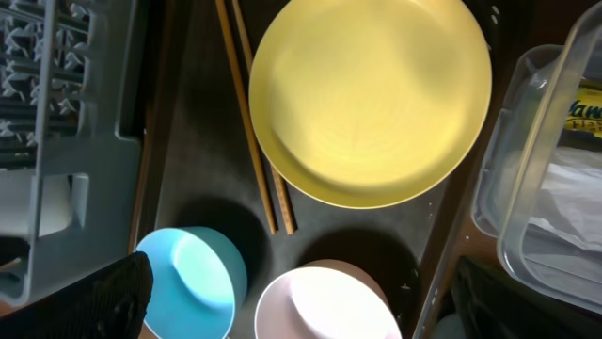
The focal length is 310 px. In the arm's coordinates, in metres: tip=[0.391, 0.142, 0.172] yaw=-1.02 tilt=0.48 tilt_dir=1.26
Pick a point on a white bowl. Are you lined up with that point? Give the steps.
White bowl: at (323, 301)
Where the gripper would land: (363, 196)
Gap right in the image ≈ -0.035 m
Gap up in the image ≈ -0.098 m
Image right, in the arm's axes = (cos(yaw), sin(yaw)) = (cos(-1.02), sin(-1.02)) = (0.523, -0.852)
Image up, in the arm's axes = (-sin(yaw), cos(yaw)) = (0.852, 0.523)
Move = gap right × image right + gap up × image up = -0.035 × (0.523, -0.852) + (-0.098) × (0.852, 0.523) = (-0.102, -0.021) m
New position = tip + move = (0.391, 0.142) + (-0.102, -0.021) = (0.289, 0.121) m
Length of the move = √((-0.102)² + (-0.021)²) = 0.104 m
Lined up (within 0.02 m)? 0.104 ≥ 0.02, so no
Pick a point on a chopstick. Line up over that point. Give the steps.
Chopstick: at (229, 40)
Where the gripper would land: (363, 196)
Gap right in the image ≈ -0.127 m
Gap up in the image ≈ 0.140 m
Image right, in the arm's axes = (cos(yaw), sin(yaw)) = (cos(-1.02), sin(-1.02)) = (0.523, -0.852)
Image up, in the arm's axes = (-sin(yaw), cos(yaw)) = (0.852, 0.523)
Move = gap right × image right + gap up × image up = -0.127 × (0.523, -0.852) + 0.140 × (0.852, 0.523) = (0.053, 0.181) m
New position = tip + move = (0.391, 0.142) + (0.053, 0.181) = (0.444, 0.323) m
Length of the move = √(0.053² + 0.181²) = 0.189 m
Lined up to begin with (within 0.02 m)? 0.189 ≥ 0.02, so no
